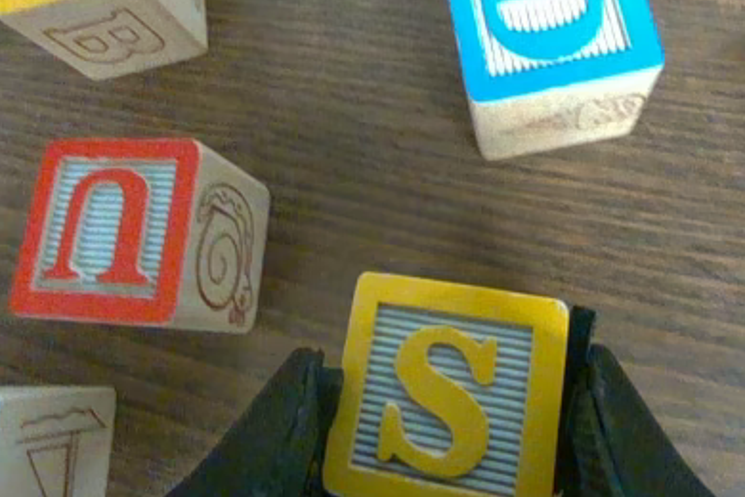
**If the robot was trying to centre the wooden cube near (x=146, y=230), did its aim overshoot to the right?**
yes

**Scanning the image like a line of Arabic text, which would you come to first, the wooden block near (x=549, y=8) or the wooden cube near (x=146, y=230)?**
the wooden block

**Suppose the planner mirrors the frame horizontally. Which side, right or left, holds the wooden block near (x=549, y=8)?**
left

